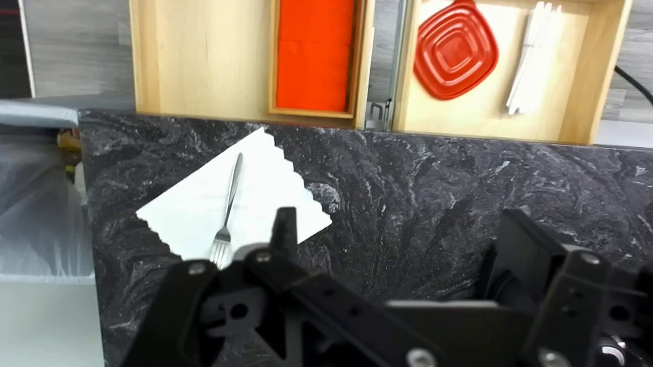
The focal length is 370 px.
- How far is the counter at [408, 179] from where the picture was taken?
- about 613 mm
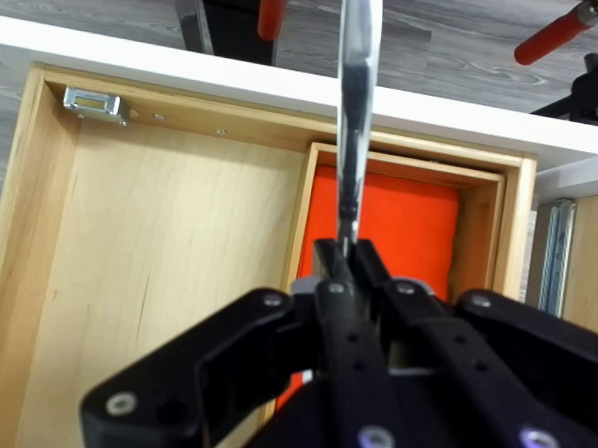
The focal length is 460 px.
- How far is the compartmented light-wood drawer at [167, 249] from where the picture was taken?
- about 396 mm
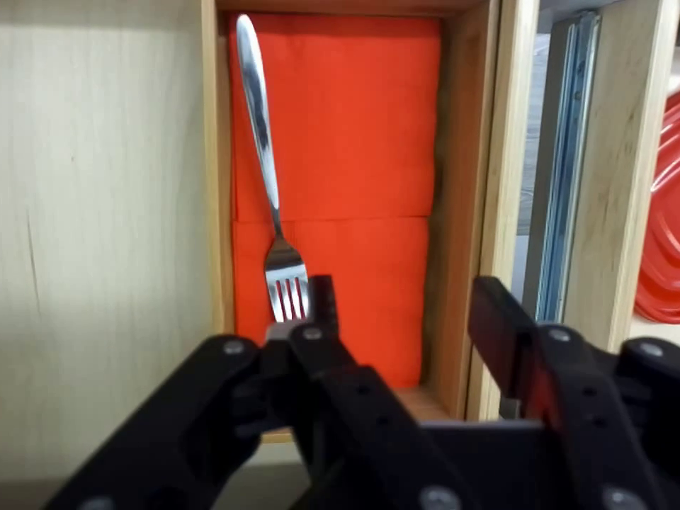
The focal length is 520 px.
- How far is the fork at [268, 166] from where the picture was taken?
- about 307 mm
